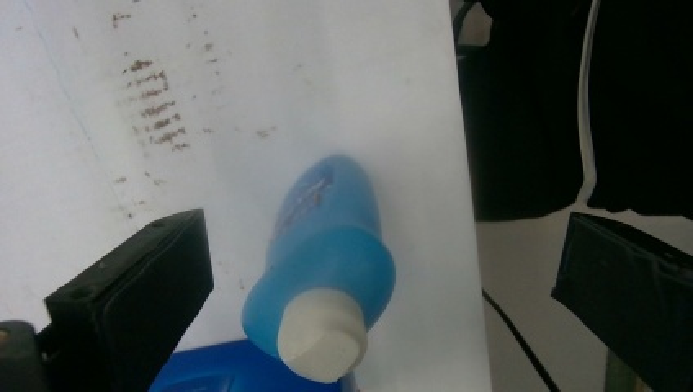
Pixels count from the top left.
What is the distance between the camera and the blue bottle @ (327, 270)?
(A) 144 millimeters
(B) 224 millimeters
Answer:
A
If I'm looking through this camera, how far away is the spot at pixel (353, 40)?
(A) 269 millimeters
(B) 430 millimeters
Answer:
A
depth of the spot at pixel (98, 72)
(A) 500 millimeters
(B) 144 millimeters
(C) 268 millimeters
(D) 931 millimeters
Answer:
C
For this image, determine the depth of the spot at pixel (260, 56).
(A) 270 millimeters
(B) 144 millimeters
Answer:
A
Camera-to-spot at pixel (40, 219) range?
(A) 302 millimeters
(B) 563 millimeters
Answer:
A
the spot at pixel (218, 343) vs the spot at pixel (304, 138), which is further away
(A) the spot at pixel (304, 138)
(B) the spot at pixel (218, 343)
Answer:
B
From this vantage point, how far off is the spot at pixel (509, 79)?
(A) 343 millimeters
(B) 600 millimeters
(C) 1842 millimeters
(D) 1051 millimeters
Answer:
A
